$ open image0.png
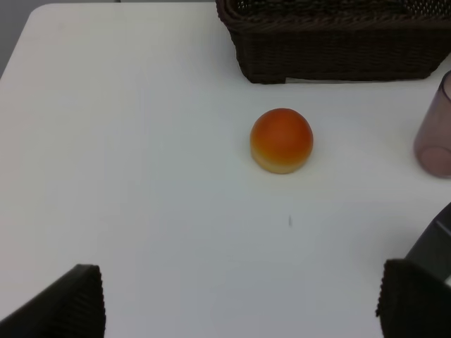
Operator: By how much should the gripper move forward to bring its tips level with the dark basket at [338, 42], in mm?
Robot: Approximately 378mm
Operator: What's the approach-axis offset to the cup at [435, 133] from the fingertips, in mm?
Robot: Approximately 289mm
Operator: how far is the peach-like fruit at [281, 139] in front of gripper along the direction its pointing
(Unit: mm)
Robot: Approximately 300mm
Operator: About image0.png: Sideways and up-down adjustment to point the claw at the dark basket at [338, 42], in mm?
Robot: Right: 117mm, up: 23mm
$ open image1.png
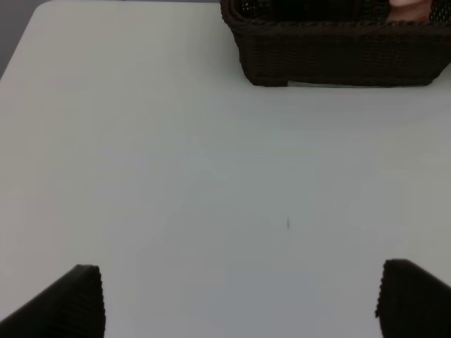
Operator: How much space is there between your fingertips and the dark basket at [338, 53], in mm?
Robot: Approximately 400mm
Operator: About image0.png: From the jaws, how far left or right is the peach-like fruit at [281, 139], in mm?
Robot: Right: 50mm
